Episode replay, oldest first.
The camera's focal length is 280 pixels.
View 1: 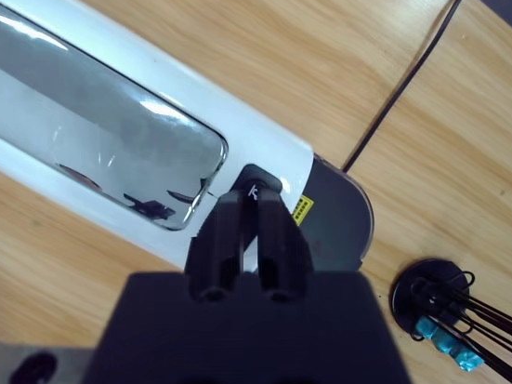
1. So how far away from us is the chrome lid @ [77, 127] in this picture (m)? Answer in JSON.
{"result_m": 0.118}
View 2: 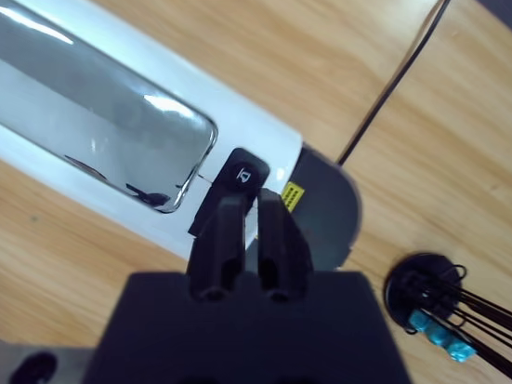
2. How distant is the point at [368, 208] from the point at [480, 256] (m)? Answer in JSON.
{"result_m": 0.184}
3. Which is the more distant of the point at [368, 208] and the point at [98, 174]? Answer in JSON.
{"result": "point at [368, 208]"}
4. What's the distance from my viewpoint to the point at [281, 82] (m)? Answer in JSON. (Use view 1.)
{"result_m": 0.340}
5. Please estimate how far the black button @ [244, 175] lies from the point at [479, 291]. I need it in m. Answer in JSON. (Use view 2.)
{"result_m": 0.442}
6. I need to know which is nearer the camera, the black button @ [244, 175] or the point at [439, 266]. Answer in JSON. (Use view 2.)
{"result": "black button @ [244, 175]"}
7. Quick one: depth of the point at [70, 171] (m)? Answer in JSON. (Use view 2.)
{"result_m": 0.130}
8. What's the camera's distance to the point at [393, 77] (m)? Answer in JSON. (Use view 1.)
{"result_m": 0.351}
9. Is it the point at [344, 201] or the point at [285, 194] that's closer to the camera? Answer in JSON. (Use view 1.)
{"result": "point at [285, 194]"}
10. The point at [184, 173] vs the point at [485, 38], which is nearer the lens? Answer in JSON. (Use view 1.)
{"result": "point at [184, 173]"}
